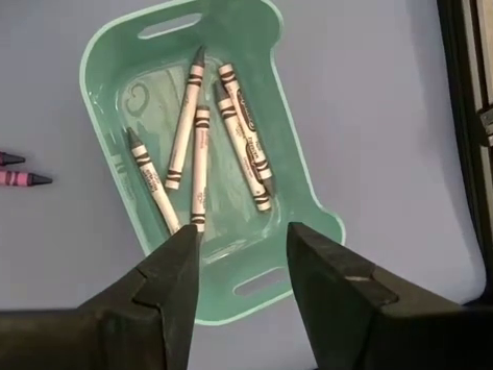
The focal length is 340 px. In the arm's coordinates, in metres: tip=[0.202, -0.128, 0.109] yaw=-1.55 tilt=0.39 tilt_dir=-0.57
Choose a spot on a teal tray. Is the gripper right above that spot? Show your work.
Teal tray: pixel (237, 235)
Going straight down, the gripper lands at: (185, 208)
Gap right in the picture: about 0.036 m
Gap up in the picture: about -0.019 m
Picture right, in the arm's axes = (cos(yaw), sin(yaw)) = (cos(-1.55), sin(-1.55)) = (0.021, -1.000)
Picture up, in the arm's axes = (-sin(yaw), cos(yaw)) = (1.000, 0.021)
Move = gap right * picture right + gap up * picture up = 0.036 * (0.021, -1.000) + (-0.019) * (1.000, 0.021) = (-0.018, -0.036) m
New position = tip + move = (0.202, -0.128) + (-0.018, -0.036) = (0.184, -0.164) m
Distance to move = sqrt((-0.018)^2 + (-0.036)^2) = 0.040 m
Lined up (within 0.02 m)? 0.040 >= 0.02, so no
